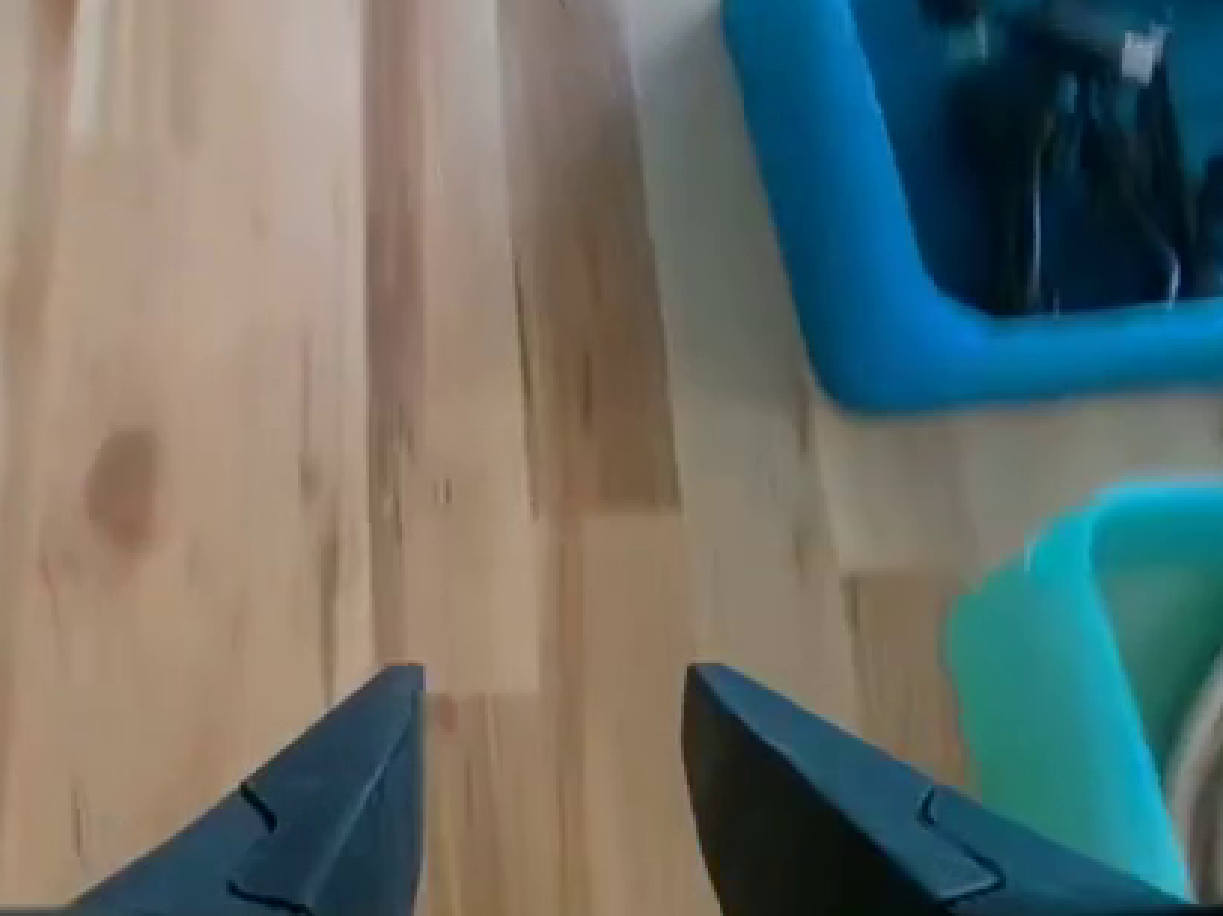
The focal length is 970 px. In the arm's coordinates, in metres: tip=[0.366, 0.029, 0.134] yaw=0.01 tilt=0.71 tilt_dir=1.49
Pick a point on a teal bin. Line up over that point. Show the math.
Teal bin: pixel (1090, 634)
Spot straight below the gripper: (473, 803)
Error right in the image ~ 0.130 m
Error up in the image ~ 0.033 m
Image right, in the arm's axes = (cos(yaw), sin(yaw)) = (cos(0.01), sin(0.01)) = (1.000, 0.010)
Image up, in the arm's axes = (-sin(yaw), cos(yaw)) = (-0.010, 1.000)
Move = error right * image right + error up * image up = 0.130 * (1.000, 0.010) + 0.033 * (-0.010, 1.000) = (0.130, 0.034) m
Goal = tip + move = (0.366, 0.029) + (0.130, 0.034) = (0.496, 0.063) m
Length of the move = sqrt(0.130**2 + 0.034**2) = 0.134 m
Lined up before the move (within 0.02 m)? 0.134 >= 0.02, so no
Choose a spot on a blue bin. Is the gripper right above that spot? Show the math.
Blue bin: pixel (837, 57)
Spot straight below the gripper: (473, 803)
Error right in the image ~ 0.089 m
Error up in the image ~ 0.185 m
Image right, in the arm's axes = (cos(yaw), sin(yaw)) = (cos(0.01), sin(0.01)) = (1.000, 0.010)
Image up, in the arm's axes = (-sin(yaw), cos(yaw)) = (-0.010, 1.000)
Move = error right * image right + error up * image up = 0.089 * (1.000, 0.010) + 0.185 * (-0.010, 1.000) = (0.087, 0.186) m
Goal = tip + move = (0.366, 0.029) + (0.087, 0.186) = (0.453, 0.215) m
Length of the move = sqrt(0.087**2 + 0.186**2) = 0.205 m
Lined up (within 0.02 m)? 0.205 >= 0.02, so no
